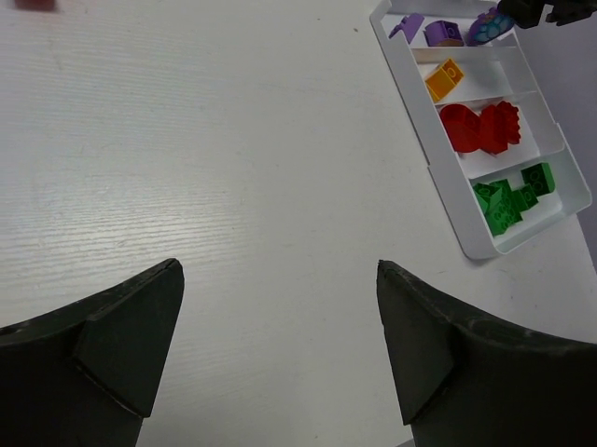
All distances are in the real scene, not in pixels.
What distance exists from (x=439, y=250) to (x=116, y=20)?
0.419m

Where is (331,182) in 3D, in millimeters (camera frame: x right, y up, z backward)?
(43, 48, -395)

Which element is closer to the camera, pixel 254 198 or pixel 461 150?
pixel 254 198

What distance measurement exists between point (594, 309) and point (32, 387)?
721 mm

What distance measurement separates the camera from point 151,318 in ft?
0.388

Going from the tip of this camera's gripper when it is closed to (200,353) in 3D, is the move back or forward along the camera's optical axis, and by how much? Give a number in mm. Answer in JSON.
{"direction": "forward", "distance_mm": 147}

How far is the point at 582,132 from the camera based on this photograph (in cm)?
63.1

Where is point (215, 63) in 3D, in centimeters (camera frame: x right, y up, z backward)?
(-7.6, 16.5, -36.7)

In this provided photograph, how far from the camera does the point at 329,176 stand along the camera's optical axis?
0.396 meters

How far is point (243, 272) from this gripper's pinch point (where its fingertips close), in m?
0.184

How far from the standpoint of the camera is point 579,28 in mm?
628

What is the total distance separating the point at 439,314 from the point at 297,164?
0.307 m

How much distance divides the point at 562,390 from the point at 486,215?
0.477 m

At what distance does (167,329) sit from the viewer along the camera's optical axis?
0.439ft

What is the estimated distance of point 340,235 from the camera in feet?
1.259

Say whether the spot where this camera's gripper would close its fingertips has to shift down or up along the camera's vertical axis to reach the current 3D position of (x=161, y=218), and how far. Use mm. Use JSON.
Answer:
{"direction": "up", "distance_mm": 24}

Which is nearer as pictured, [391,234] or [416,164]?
[391,234]

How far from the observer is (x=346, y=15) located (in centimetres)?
47.0

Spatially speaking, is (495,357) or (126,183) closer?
(495,357)

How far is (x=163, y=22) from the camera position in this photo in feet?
1.153

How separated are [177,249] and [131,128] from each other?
0.370 ft

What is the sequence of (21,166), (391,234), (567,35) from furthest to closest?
1. (567,35)
2. (391,234)
3. (21,166)

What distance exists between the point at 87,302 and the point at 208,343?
0.217m

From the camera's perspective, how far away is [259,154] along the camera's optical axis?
0.364 m

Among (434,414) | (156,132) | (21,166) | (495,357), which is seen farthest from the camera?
(156,132)

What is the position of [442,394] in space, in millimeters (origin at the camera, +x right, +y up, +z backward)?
(35, -39, -84)

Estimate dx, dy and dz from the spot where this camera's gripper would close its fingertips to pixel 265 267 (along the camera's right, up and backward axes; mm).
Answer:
(-19, -21, -189)
